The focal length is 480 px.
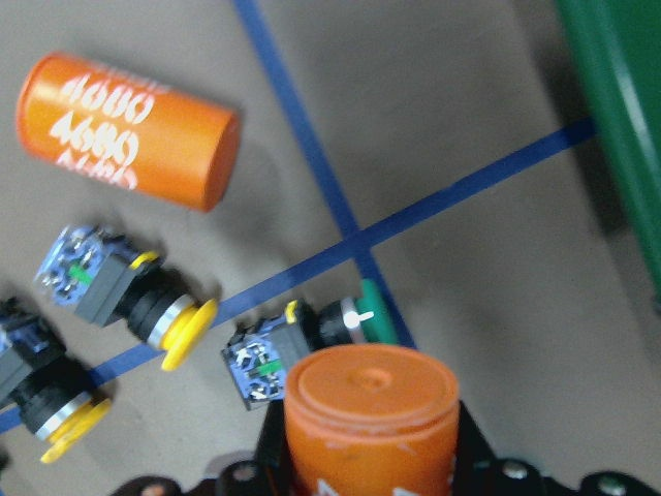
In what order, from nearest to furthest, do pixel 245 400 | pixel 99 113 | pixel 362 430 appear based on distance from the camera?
pixel 362 430 → pixel 99 113 → pixel 245 400

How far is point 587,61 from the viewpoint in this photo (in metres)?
0.169

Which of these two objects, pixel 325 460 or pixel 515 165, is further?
pixel 515 165

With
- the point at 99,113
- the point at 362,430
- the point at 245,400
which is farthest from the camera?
the point at 245,400

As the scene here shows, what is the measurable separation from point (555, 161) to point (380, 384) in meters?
0.165

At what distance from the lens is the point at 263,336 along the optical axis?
221mm

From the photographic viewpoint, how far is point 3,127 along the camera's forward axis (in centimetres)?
23.3

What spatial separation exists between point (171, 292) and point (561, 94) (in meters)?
0.210

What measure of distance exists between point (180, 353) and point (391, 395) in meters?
0.126

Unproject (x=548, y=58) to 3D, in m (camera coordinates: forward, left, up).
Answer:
(0.229, -0.103, 0.091)

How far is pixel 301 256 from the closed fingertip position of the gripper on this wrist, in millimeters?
103

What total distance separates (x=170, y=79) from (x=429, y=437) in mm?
200

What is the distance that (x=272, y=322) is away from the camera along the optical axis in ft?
0.761

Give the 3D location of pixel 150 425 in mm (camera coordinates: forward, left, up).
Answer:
(257, 99, -96)

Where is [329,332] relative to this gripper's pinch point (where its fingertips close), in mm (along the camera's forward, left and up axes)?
(59, 14, 20)

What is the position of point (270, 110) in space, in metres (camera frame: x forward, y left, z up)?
(0.233, 0.032, 0.067)

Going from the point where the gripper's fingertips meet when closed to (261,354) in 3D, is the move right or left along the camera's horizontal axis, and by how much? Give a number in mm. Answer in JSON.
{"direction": "left", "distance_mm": 46}

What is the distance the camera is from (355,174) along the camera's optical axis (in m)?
0.237

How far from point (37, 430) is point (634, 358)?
302 mm

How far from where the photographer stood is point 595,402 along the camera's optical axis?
25.6cm

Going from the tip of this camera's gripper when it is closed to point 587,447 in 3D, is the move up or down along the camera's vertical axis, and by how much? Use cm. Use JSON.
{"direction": "down", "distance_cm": 5.1}

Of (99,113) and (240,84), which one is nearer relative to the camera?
(99,113)

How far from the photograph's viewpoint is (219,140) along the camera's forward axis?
194mm

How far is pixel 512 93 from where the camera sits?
232mm

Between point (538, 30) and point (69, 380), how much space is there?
11.22 inches

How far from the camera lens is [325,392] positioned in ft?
0.413
